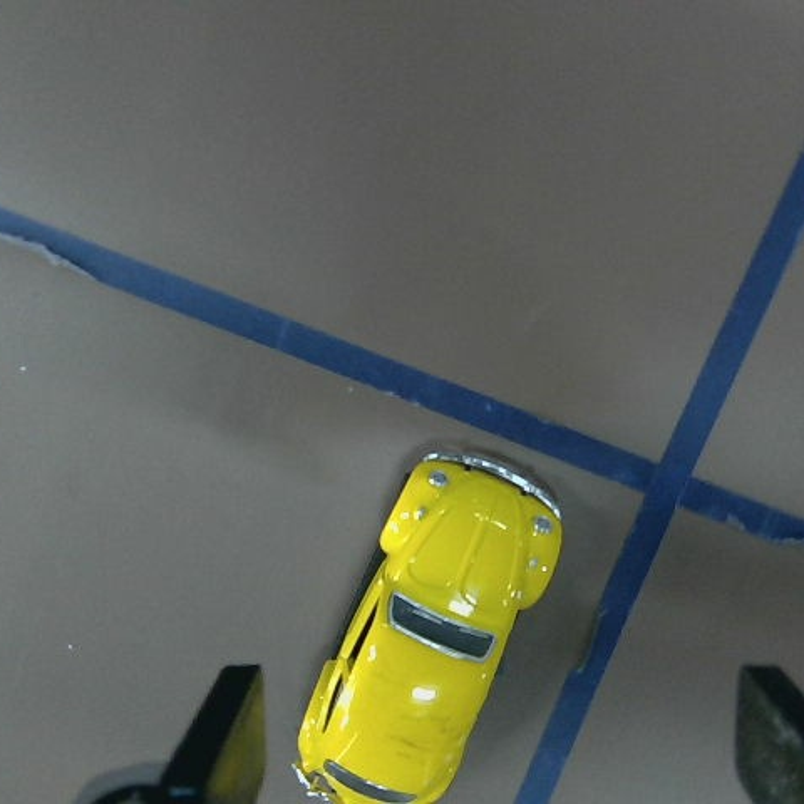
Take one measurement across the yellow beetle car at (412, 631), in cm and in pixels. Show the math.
True size ≈ 4.1 cm
Opposite edges: (357, 607), (495, 668)
Size in pixels = √((495 - 357)² + (668 - 607)²) = 151 px
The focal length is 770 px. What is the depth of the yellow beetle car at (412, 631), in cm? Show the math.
Depth = focal length · true size / size in pixels = 770 · 4.1 / 151 = 20.9 cm
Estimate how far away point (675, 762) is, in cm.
23.3
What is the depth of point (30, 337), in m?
0.21
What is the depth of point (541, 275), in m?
0.21
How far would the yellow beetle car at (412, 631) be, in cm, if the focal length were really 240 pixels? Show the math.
Depth = focal length · true size / size in pixels = 240 · 4.1 / 151 = 6.5 cm
